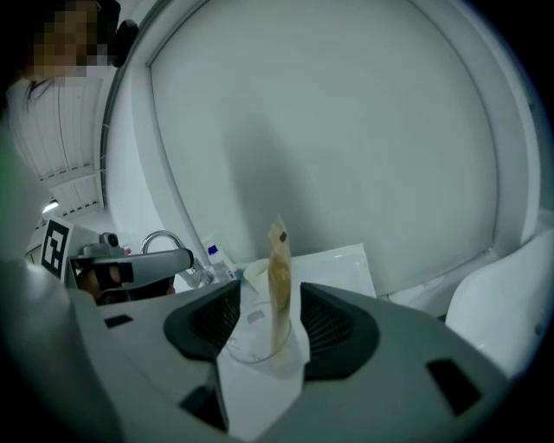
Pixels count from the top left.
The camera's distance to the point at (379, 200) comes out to 33 cm.
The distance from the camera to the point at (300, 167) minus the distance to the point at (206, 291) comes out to 32 cm.
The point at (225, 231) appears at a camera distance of 59 cm.
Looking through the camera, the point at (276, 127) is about 36 cm away.
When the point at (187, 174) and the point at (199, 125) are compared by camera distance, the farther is the point at (187, 174).
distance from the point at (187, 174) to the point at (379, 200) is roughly 81 cm
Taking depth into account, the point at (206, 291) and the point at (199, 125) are 66 cm apart.
